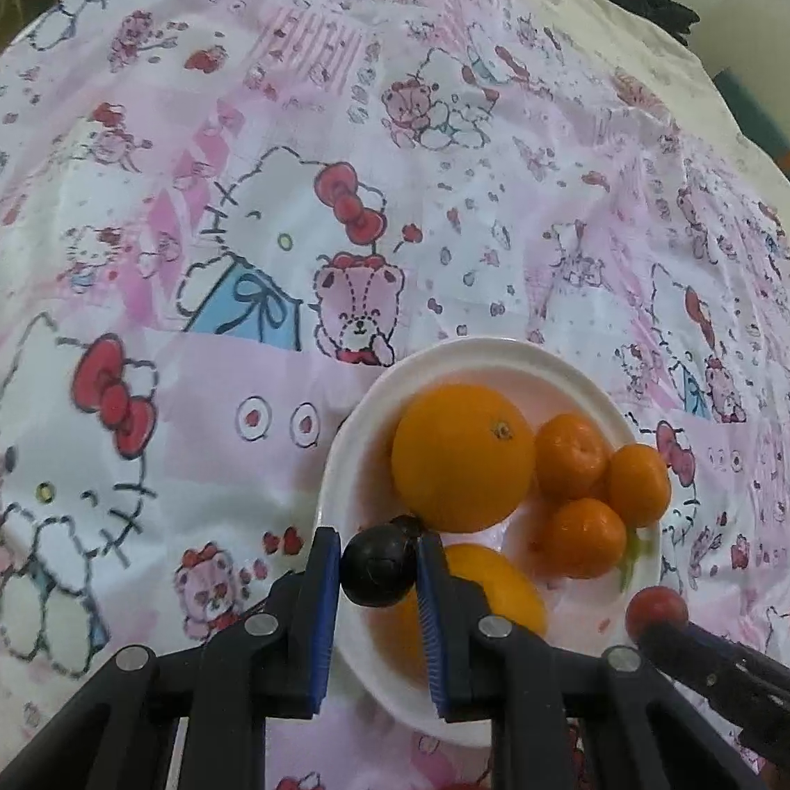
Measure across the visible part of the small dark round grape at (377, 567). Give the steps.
Physical span ≈ 2.3 cm
Opposite edges: (375, 525), (380, 606)
Span in pixels = √((380 - 375)² + (606 - 525)²) = 81 px
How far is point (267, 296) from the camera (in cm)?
18.2
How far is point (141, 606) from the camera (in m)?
0.14
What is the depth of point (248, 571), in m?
0.16
